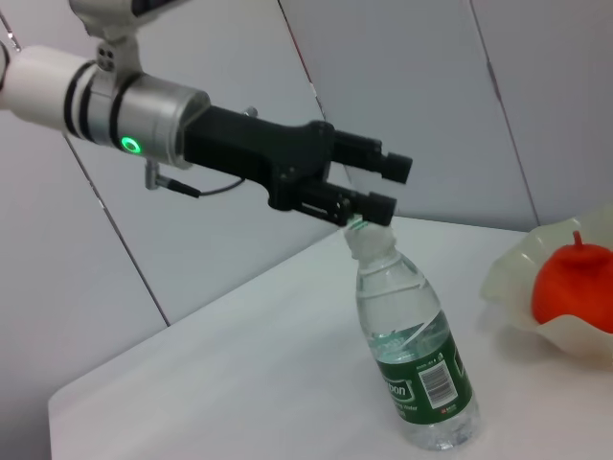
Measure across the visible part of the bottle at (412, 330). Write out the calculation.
Actual size ≈ 5.8 cm
Edges: (369, 348), (445, 317)
Size in pixels = √((445 − 369)² + (348 − 317)²) = 82 px
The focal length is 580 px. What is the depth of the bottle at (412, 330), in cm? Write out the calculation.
Depth = focal length × actual size ÷ size in pixels = 580 × 5.8 ÷ 82 = 41.0 cm
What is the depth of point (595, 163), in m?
0.613
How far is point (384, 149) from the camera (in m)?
0.917
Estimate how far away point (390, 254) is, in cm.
40.0
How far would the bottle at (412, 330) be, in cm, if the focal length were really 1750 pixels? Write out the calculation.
Depth = focal length × actual size ÷ size in pixels = 1750 × 5.8 ÷ 82 = 123.8 cm
